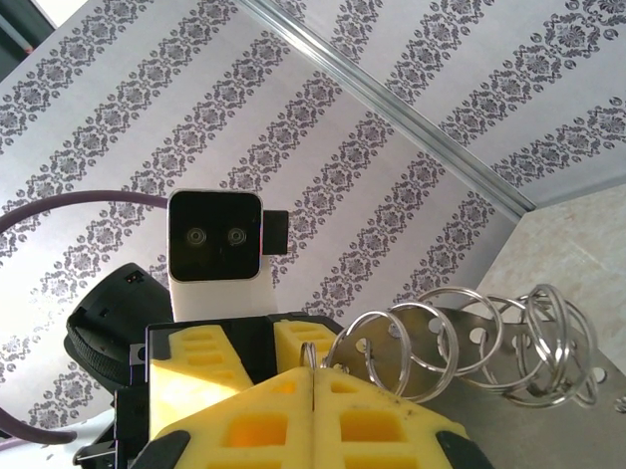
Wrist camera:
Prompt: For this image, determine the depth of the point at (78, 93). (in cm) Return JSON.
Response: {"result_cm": 73.7}

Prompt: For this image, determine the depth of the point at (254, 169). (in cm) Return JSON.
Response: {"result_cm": 76.6}

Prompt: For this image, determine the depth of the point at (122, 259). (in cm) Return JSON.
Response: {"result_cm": 71.1}

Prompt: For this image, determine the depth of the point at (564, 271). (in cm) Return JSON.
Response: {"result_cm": 53.5}

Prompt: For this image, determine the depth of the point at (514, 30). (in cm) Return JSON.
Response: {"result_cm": 51.9}

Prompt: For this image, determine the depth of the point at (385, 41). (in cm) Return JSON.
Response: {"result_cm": 68.6}

